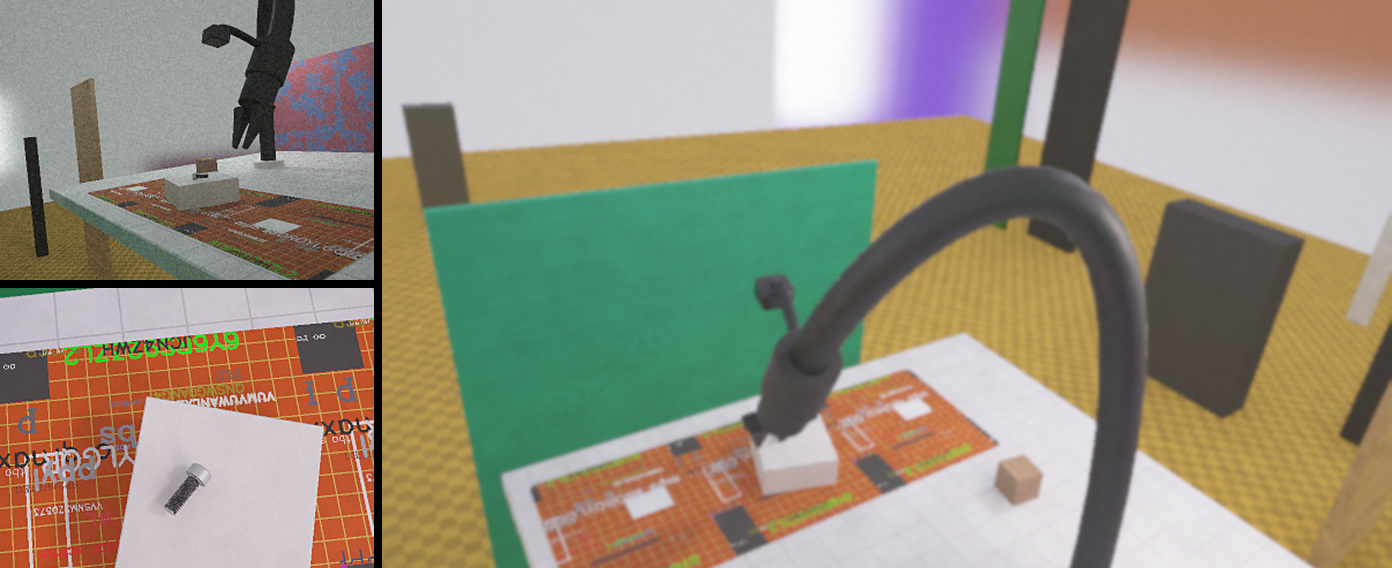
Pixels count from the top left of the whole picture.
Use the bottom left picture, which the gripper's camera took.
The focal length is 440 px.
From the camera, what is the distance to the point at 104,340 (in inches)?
11.90

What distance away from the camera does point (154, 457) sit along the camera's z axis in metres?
0.238

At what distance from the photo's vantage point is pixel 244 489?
23.8 centimetres

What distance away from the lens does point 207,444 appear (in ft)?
0.798

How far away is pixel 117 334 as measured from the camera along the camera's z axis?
30.4cm

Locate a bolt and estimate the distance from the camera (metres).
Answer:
[188,487], 0.226 metres

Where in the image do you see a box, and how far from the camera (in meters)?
(224, 520), 0.232 meters

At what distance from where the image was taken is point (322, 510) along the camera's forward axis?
11.14 inches
